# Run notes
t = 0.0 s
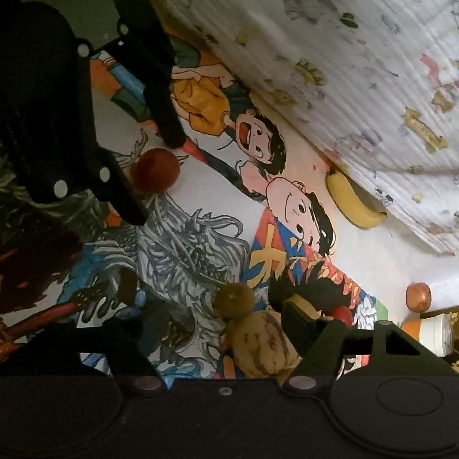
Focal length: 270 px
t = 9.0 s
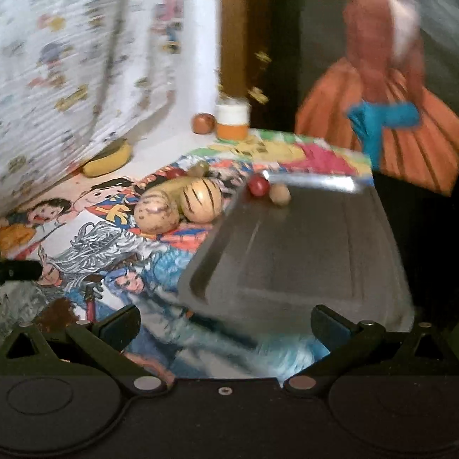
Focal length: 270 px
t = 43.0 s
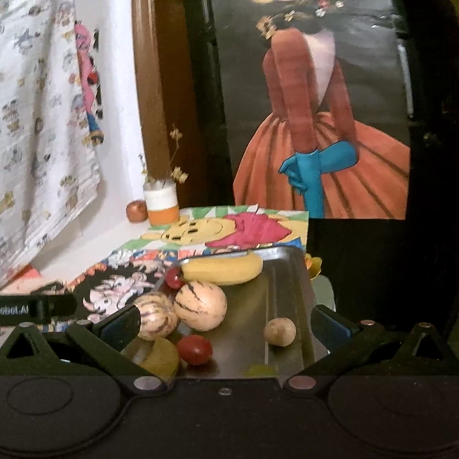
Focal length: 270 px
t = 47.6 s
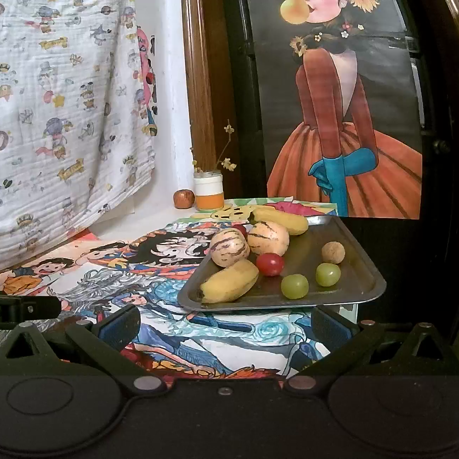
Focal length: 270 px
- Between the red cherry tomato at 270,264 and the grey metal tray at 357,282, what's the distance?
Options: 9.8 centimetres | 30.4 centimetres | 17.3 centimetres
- 9.8 centimetres
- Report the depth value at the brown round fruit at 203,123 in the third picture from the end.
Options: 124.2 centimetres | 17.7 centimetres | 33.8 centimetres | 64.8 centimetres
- 64.8 centimetres
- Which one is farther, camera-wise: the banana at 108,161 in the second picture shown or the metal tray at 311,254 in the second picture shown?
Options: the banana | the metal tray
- the banana
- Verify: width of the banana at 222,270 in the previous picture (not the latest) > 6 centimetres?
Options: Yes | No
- No
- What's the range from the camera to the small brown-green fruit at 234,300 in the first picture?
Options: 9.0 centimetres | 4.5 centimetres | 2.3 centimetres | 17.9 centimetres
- 17.9 centimetres
